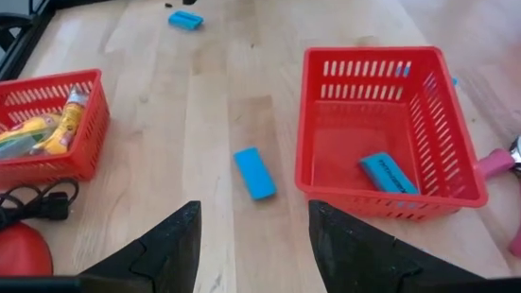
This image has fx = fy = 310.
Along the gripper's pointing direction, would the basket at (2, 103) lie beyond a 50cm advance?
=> no
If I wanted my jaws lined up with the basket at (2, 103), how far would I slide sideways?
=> left by 26cm
